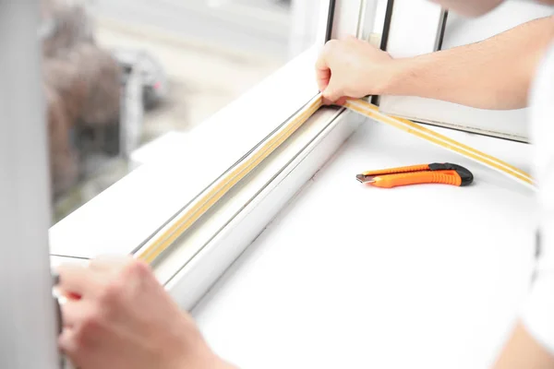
Question: Give me the depth of the orange and black utility knife near (418, 175). (in millimeters) Tell me briefly.
Answer: The depth is 1107 mm.

Question: How long is the orange and black utility knife near (418, 175) in reality in millimeters? Tell me briefly.
Answer: 140 mm or so.

